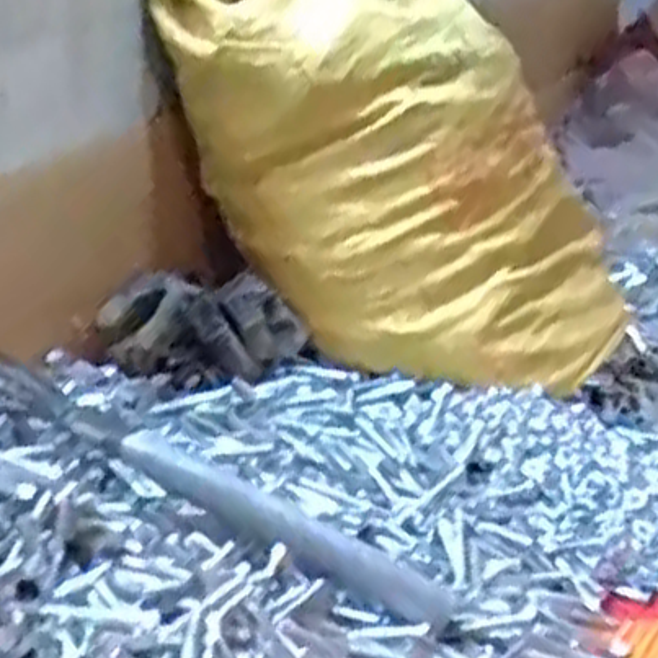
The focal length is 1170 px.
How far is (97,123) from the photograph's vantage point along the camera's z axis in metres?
0.830

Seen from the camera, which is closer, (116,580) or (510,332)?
(116,580)

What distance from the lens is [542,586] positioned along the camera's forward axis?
715mm

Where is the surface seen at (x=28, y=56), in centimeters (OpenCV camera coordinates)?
(-19.4, -17.6, 75.5)

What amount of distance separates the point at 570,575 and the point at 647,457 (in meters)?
0.155

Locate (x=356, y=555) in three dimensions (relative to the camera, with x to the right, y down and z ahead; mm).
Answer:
(14, 114, 594)

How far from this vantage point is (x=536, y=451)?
0.798 meters

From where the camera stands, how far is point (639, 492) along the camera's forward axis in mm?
794

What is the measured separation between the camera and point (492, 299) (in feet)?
2.832

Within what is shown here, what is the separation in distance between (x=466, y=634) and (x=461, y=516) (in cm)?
13.3

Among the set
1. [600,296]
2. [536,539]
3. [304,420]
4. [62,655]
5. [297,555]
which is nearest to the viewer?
[62,655]

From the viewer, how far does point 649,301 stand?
1277 mm

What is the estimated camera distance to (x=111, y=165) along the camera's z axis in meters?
0.853

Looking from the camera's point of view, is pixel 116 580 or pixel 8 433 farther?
pixel 8 433

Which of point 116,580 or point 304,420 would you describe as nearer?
point 116,580

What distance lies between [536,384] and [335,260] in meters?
0.176

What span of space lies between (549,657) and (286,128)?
41.0 centimetres

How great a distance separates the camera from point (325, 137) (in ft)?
2.767

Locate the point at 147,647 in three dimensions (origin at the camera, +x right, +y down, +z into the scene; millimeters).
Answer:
(-75, 133, 494)

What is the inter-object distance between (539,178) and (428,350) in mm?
170

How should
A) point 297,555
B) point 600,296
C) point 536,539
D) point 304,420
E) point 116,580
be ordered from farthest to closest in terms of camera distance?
point 600,296 → point 304,420 → point 536,539 → point 297,555 → point 116,580

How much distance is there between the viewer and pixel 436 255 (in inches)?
33.63

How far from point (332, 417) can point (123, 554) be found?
0.292 m
